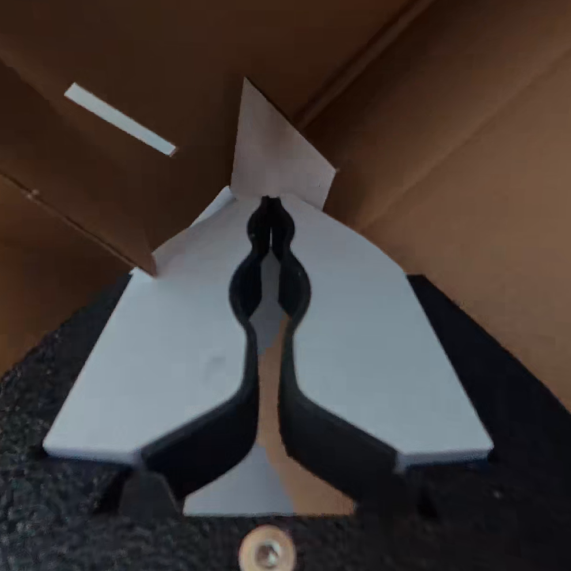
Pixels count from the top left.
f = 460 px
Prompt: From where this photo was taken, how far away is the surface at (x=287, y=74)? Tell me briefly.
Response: Depth: 5.4 in.

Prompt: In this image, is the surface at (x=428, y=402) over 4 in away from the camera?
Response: Nope

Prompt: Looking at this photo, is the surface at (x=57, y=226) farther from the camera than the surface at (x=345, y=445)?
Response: Yep

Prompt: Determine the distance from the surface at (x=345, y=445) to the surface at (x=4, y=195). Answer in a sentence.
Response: It comes to 3.9 in.

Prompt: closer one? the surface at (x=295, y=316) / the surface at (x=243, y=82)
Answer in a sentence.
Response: The surface at (x=295, y=316) is the nearer one.

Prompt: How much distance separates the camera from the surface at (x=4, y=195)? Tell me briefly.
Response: Maybe 4.4 in.

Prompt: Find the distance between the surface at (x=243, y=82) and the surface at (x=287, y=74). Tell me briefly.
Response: Looks like 0.7 in.

